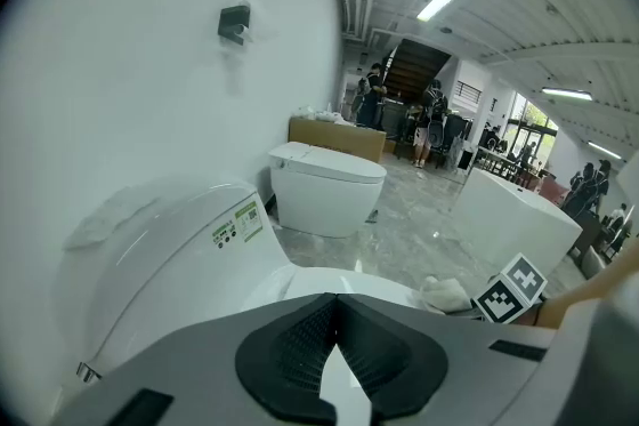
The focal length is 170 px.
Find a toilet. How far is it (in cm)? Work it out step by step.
Position in the image: (326, 191)
Endpoints: (271, 179), (374, 205)
Span in pixels = √((374 - 271)² + (205 - 179)²) = 106 px
True span ≈ 64.2 cm
Depth = focal length · true span / span in pixels = 170 · 64.2 / 106 = 103.0 cm
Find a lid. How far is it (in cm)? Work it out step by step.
Position in the image: (298, 157)
Endpoints: (272, 152), (385, 175)
Span in pixels = √((385 - 272)² + (175 - 152)²) = 115 px
True span ≈ 66.5 cm
Depth = focal length · true span / span in pixels = 170 · 66.5 / 115 = 98.3 cm
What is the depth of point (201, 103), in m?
0.454
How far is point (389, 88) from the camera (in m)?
4.448
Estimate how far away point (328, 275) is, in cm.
36.6
